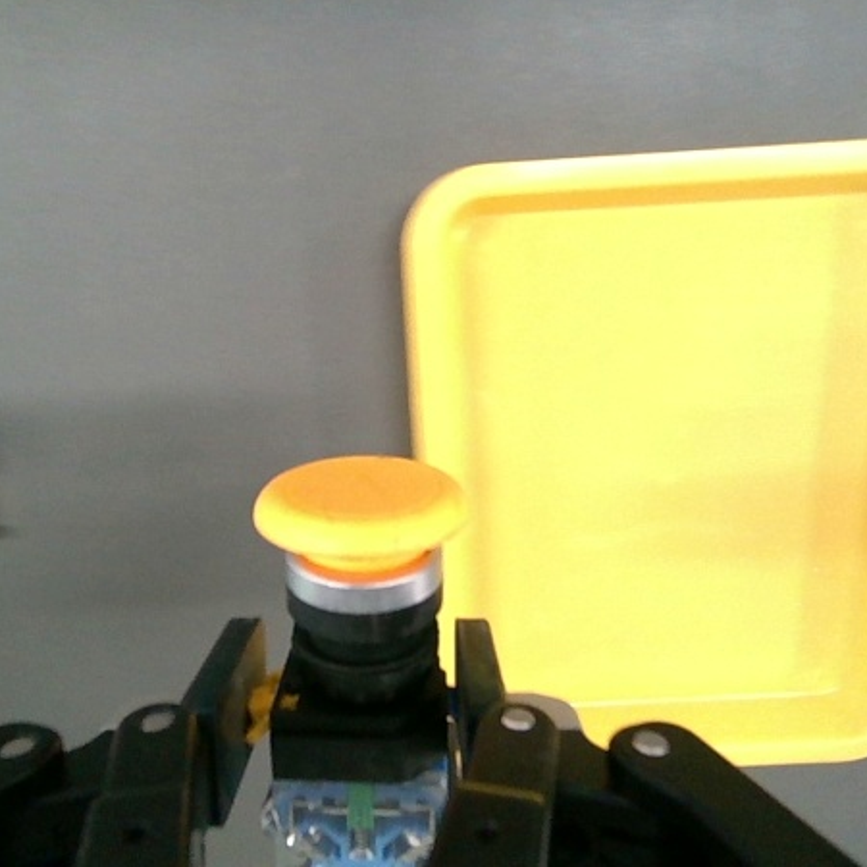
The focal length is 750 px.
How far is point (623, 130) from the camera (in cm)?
35.4
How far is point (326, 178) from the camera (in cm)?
36.4
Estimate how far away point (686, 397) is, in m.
0.386
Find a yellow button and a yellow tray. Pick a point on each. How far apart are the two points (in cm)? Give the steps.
Yellow button: pixel (357, 515), depth ≈ 13.3 cm
Yellow tray: pixel (690, 365), depth ≈ 38.2 cm
Offset across the image ≈ 16.5 cm
Depth offset = 38.2 − 13.3 = 24.9 cm
Total distance = √(offset across the image² + depth offset²) = √(16.5² + 24.9²) = 29.9 cm
